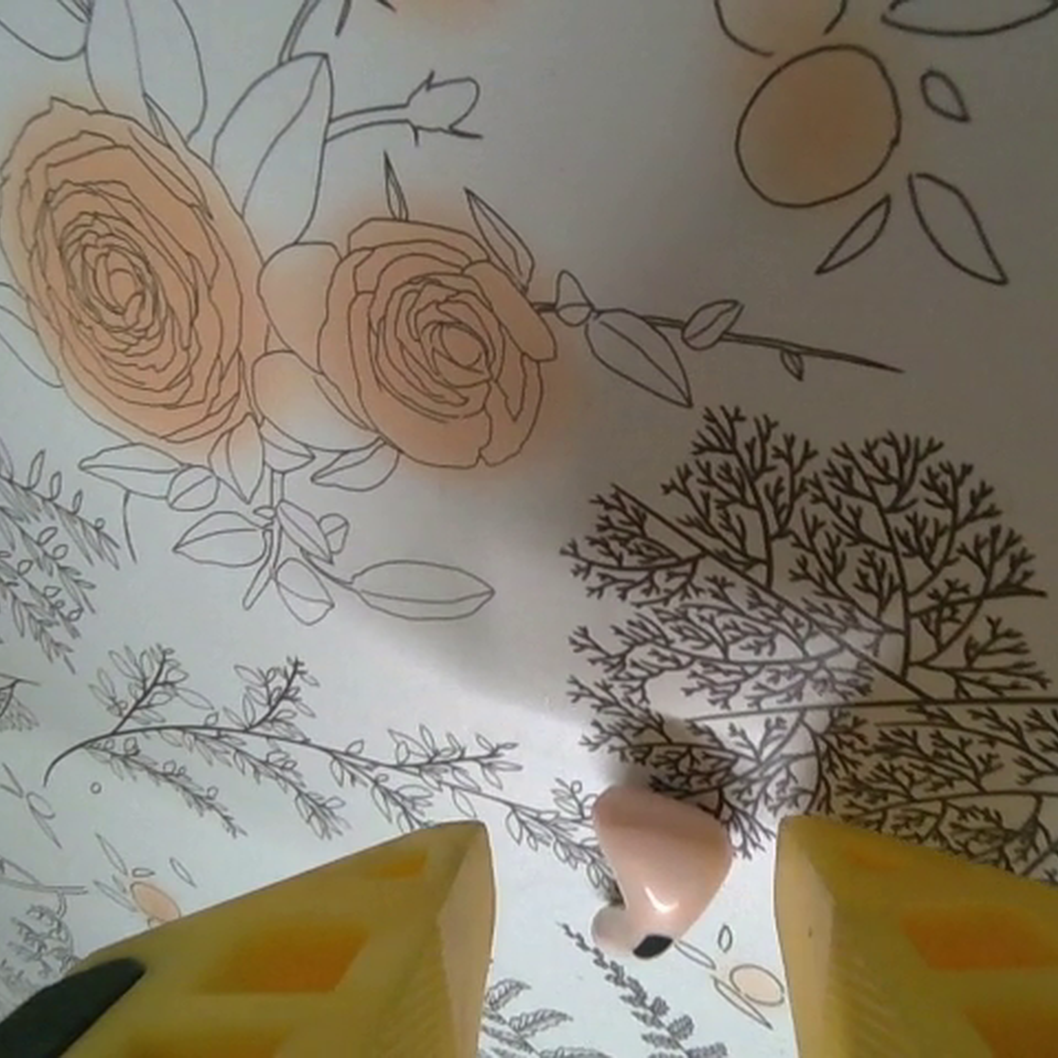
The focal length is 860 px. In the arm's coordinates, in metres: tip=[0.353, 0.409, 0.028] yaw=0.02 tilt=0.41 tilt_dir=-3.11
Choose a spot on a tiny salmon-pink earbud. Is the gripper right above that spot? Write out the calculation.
Tiny salmon-pink earbud: pixel (668, 849)
Going straight down, the gripper lands at: (657, 813)
Gap right in the picture ≈ 0.002 m
Gap up in the picture ≈ -0.004 m
Picture right, in the arm's axes = (cos(yaw), sin(yaw)) = (cos(0.02), sin(0.02)) = (1.000, 0.020)
Picture up, in the arm's axes = (-sin(yaw), cos(yaw)) = (-0.020, 1.000)
Move = gap right × picture right + gap up × picture up = 0.002 × (1.000, 0.020) + (-0.004) × (-0.020, 1.000) = (0.002, -0.004) m
New position = tip + move = (0.353, 0.409) + (0.002, -0.004) = (0.355, 0.405) m
Length of the move = √(0.002² + (-0.004)²) = 0.004 m
Lined up (within 0.02 m)? 0.004 < 0.02, so yes
